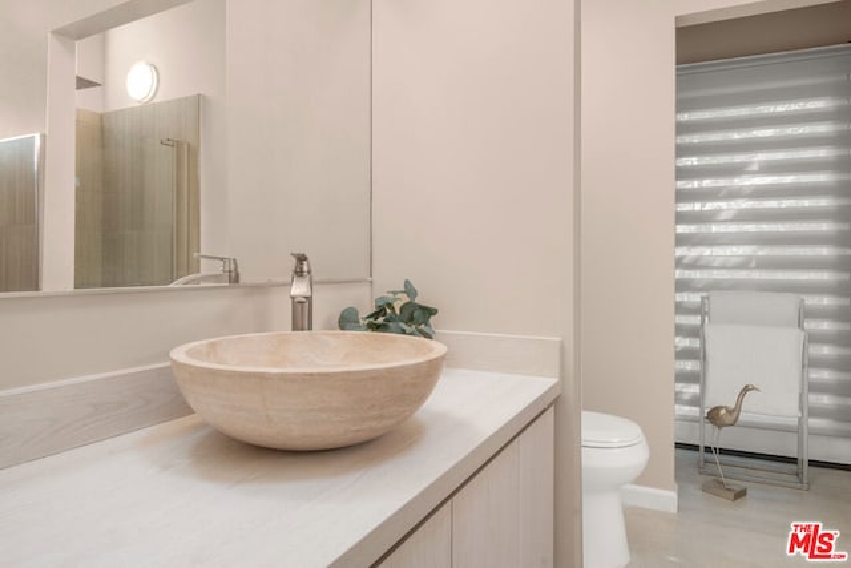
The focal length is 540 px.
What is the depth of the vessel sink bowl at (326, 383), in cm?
62.9
